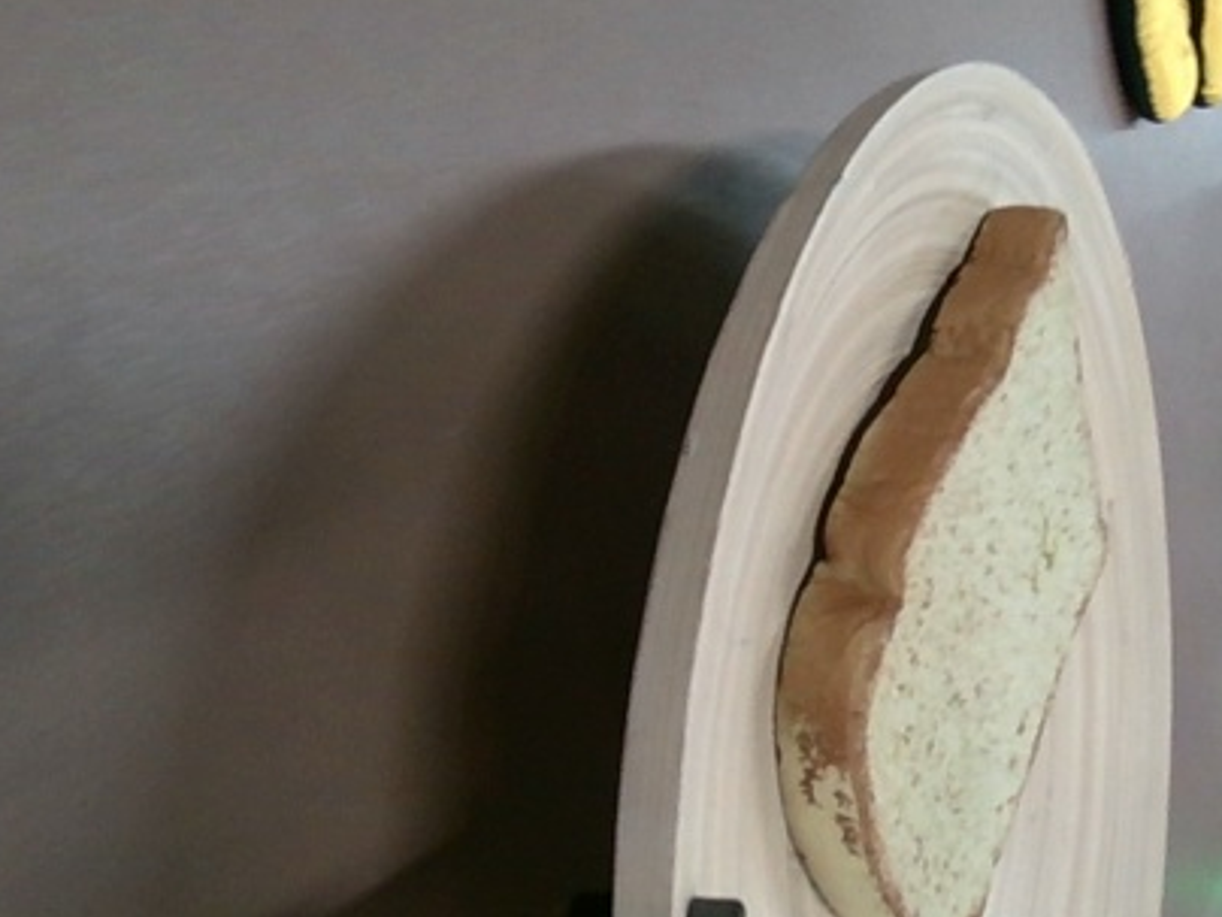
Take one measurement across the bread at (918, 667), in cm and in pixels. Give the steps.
Real span ≈ 14.5 cm
Edges: (835, 910), (1064, 246)
Span in pixels = √((1064 − 835)² + (910 − 246)²) = 702 px
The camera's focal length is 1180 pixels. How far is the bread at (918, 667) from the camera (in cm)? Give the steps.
Depth = focal length × real span / span in pixels = 1180 × 14.5 / 702 = 24.4 cm
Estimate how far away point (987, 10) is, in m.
0.383
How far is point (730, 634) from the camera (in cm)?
18.4
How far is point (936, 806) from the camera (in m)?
0.229
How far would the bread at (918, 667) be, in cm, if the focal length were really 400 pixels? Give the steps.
Depth = focal length × real span / span in pixels = 400 × 14.5 / 702 = 8.3 cm
